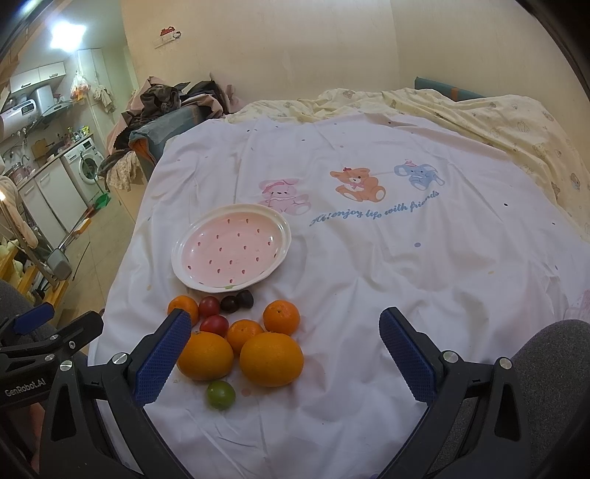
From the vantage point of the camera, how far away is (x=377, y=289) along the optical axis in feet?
0.893

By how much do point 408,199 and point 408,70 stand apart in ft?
5.250

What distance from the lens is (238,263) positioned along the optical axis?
1.167 ft

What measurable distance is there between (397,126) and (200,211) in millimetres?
765

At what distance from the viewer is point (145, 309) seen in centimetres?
27.8

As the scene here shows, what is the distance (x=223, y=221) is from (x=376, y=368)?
0.351 meters

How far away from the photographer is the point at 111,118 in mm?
2018

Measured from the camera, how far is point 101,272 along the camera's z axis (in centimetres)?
112.2

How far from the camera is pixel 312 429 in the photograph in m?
0.156

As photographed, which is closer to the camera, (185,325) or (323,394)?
(185,325)

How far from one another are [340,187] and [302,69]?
4.672ft

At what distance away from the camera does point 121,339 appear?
23.4cm

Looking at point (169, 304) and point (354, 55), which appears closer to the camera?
point (169, 304)

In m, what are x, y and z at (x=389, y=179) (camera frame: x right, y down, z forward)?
(0.226, -0.145, 0.448)

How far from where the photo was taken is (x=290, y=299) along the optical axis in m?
0.288

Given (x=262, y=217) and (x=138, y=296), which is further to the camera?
(x=262, y=217)

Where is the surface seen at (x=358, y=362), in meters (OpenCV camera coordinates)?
(0.075, 0.120, 0.204)

